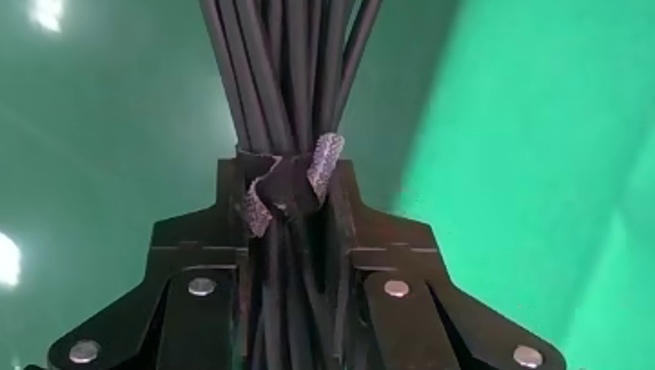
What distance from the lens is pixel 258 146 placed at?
152 millimetres

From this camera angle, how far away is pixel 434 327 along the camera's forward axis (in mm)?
116

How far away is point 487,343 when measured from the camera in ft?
0.378

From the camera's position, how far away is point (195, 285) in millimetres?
121

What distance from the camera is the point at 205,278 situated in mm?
123

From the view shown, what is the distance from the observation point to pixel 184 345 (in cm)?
10.7

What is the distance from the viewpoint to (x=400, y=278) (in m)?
0.127

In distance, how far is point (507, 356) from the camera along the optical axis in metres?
0.113
